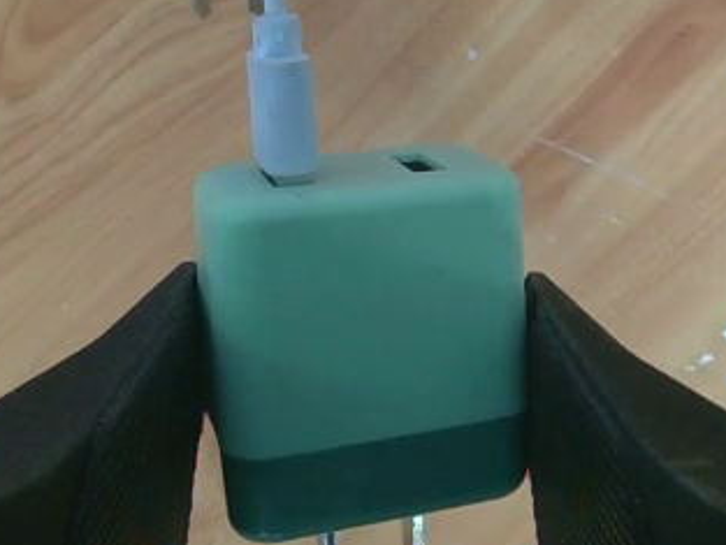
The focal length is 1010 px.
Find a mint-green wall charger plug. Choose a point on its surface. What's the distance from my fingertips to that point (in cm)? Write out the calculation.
Where the fingertips would meet: pixel (370, 269), depth ≈ 14.9 cm
Mint-green wall charger plug: pixel (360, 263), depth ≈ 11.9 cm
Ahead = object depth - fingertip depth = 11.9 - 14.9 = -3.0 cm
Right of the fingertips ≈ -0.1 cm
Down from the fingertips ≈ -0.4 cm
Total distance = sqrt(ahead^2 + right^2 + down^2) = sqrt((-3.0)^2 + (-0.1)^2 + (-0.4)^2) = 3.0 cm
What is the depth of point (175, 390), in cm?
10.6
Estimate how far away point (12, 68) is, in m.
0.249
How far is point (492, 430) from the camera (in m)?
0.126
